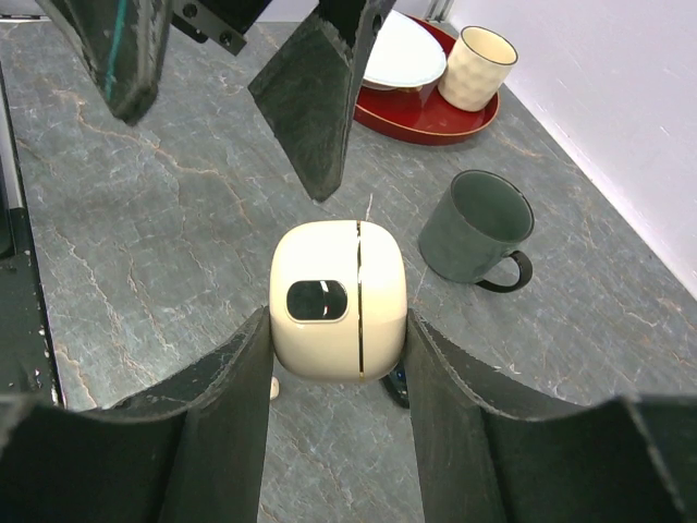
In this image, the depth of the surface at (694, 278) is roughly 579 millimetres.
The surface at (478, 305) is at a depth of 451 millimetres.
Of the surface at (374, 172) and the surface at (420, 506), the one in front from the camera's view is the surface at (420, 506).
